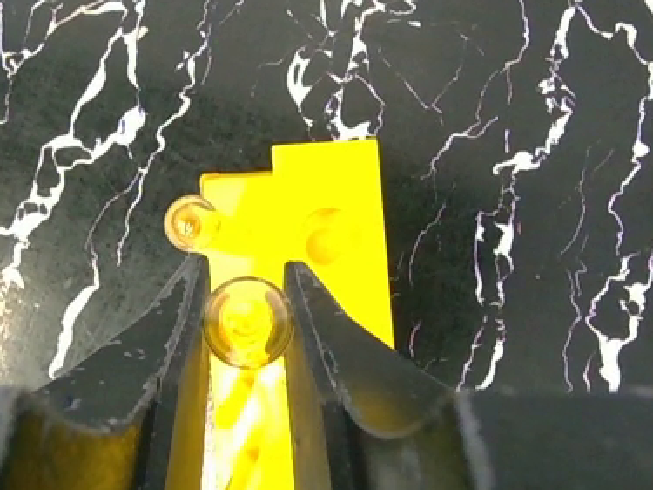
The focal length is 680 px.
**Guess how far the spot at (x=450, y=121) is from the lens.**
34.2 cm

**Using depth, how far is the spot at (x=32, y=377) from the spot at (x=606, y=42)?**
33.0 cm

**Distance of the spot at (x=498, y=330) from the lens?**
33.9 cm

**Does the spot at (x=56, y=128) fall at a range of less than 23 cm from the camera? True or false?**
false

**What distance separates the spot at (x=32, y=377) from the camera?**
32.9 cm

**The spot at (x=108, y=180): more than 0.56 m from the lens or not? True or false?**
false

